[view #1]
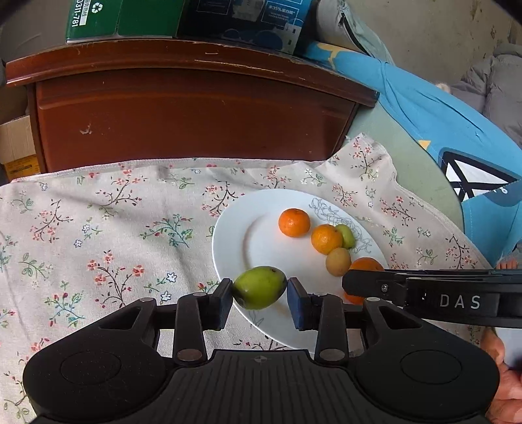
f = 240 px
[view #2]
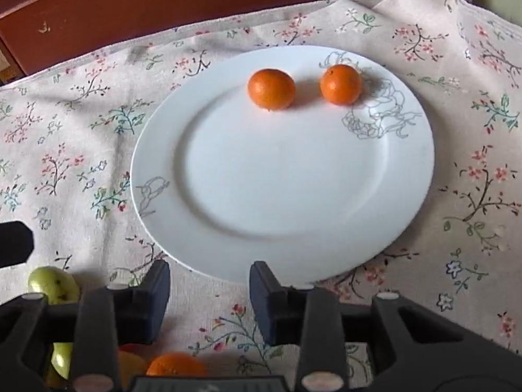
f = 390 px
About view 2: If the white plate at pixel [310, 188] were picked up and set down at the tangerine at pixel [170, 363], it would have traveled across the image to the left.
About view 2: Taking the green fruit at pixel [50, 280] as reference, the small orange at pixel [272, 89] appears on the right side in the photo.
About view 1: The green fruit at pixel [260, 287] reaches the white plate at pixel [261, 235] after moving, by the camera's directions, 0 in to the right, 1 in up and 5 in forward.
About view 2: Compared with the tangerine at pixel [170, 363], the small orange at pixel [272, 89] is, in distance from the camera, farther.
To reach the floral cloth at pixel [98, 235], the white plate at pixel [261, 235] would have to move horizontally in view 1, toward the left.
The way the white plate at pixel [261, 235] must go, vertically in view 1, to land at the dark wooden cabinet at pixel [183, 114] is up.
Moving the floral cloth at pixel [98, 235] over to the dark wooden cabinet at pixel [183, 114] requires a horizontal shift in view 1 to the right.
